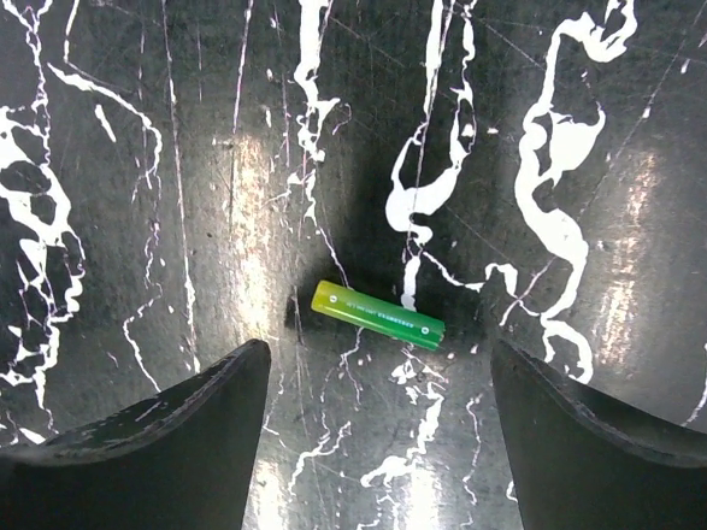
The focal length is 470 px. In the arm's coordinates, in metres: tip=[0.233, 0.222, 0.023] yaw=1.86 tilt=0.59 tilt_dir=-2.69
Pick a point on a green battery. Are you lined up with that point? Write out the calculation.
Green battery: pixel (343, 304)
Going straight down, the gripper lands at: (387, 338)
Gap right in the picture ≈ -0.013 m
Gap up in the picture ≈ 0.015 m
Picture right, in the arm's axes = (cos(yaw), sin(yaw)) = (cos(1.86), sin(1.86)) = (-0.285, 0.958)
Picture up, in the arm's axes = (-sin(yaw), cos(yaw)) = (-0.958, -0.285)
Move = gap right × picture right + gap up × picture up = -0.013 × (-0.285, 0.958) + 0.015 × (-0.958, -0.285) = (-0.011, -0.017) m
New position = tip + move = (0.233, 0.222) + (-0.011, -0.017) = (0.222, 0.205) m
Distance to move = √((-0.011)² + (-0.017)²) = 0.02025 m
Lined up (within 0.02 m)? 0.02025 ≥ 0.02, so no
